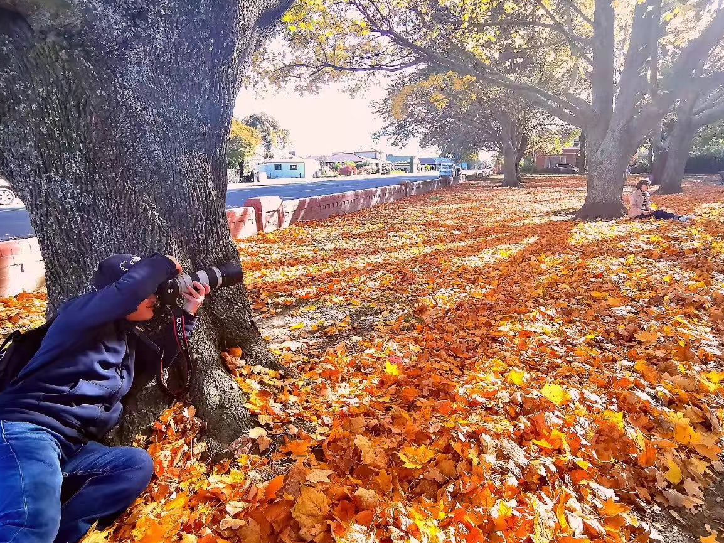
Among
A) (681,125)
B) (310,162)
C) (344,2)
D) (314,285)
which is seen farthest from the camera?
(310,162)

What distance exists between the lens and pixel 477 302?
4.35m

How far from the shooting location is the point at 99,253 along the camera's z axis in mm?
2220

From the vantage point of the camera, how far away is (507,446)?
214 centimetres

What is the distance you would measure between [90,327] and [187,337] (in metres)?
0.50

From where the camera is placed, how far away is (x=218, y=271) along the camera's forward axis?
223 cm

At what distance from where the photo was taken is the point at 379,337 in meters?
3.59

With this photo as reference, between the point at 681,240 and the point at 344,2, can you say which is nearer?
the point at 681,240

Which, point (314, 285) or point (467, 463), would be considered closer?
point (467, 463)

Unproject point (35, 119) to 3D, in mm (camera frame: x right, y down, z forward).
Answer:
(-1669, -779, 1976)

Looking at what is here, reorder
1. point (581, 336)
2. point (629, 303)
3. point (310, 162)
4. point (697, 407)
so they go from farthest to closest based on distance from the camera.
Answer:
point (310, 162), point (629, 303), point (581, 336), point (697, 407)

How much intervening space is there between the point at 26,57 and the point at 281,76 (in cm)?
973

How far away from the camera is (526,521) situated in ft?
5.60

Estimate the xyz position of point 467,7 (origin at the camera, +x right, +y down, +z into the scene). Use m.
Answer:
(2.67, -6.66, 9.52)

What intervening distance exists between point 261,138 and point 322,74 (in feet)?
165

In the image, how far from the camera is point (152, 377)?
2198mm

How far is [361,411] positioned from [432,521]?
83 cm

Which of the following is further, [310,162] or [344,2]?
[310,162]

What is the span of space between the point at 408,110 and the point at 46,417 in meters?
25.5

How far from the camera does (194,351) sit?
7.78ft

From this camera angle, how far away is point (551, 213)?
11517 mm

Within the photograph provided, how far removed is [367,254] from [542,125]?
27706 millimetres

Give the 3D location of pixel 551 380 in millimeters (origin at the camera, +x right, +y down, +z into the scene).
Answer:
(1327, 756, 2742)
